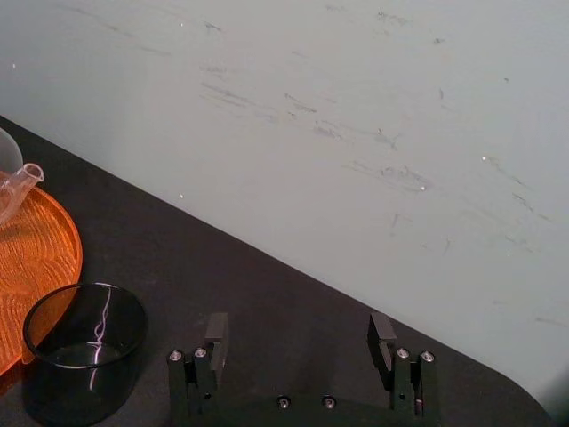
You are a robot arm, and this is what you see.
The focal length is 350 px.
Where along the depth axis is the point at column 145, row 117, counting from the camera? 0.428 m
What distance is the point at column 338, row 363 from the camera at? 0.326 m
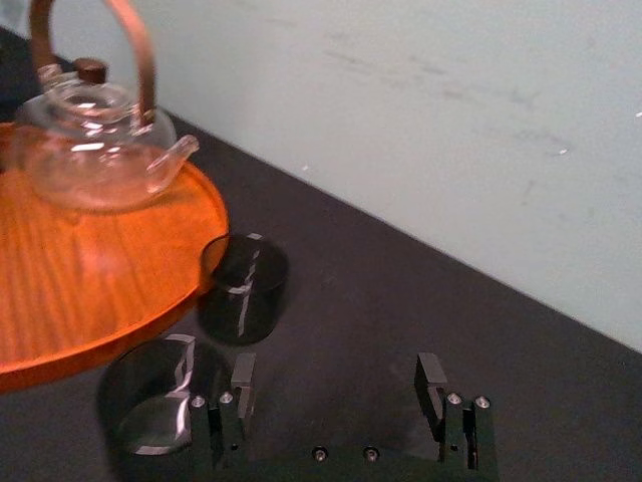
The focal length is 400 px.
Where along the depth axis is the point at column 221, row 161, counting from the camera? 0.517 m
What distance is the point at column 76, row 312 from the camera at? 0.282 m
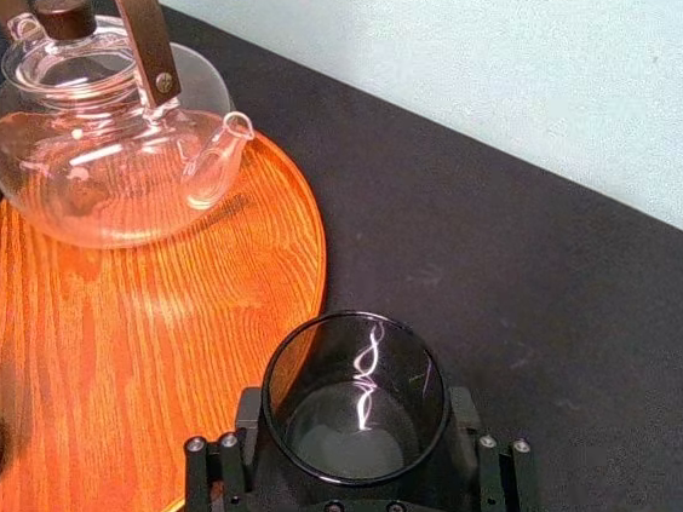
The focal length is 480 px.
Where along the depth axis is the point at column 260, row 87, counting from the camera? 0.417 m
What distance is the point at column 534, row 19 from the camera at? 0.284 m
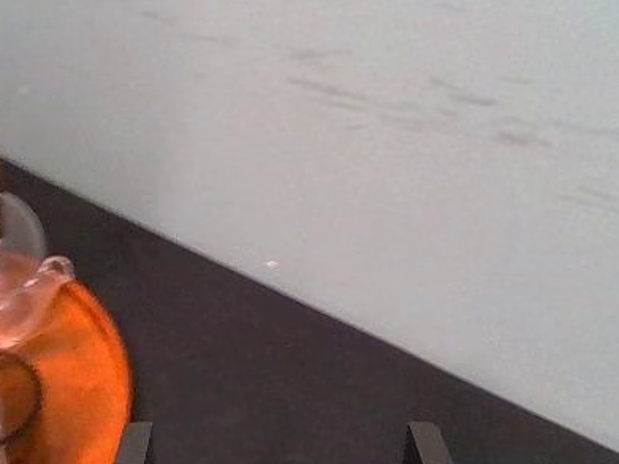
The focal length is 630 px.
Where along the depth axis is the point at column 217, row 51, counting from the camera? 0.444 m
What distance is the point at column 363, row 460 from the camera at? 0.352 m
